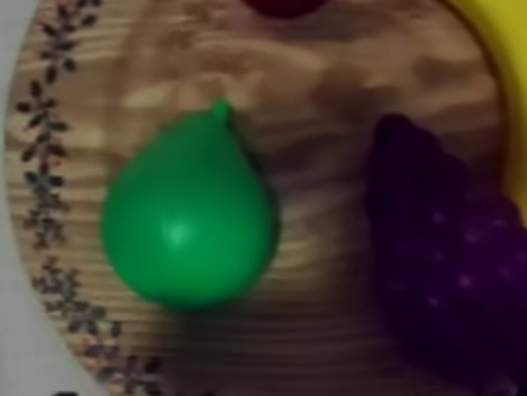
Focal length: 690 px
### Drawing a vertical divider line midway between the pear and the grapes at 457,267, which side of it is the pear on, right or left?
left

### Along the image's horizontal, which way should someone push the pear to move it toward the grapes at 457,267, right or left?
right

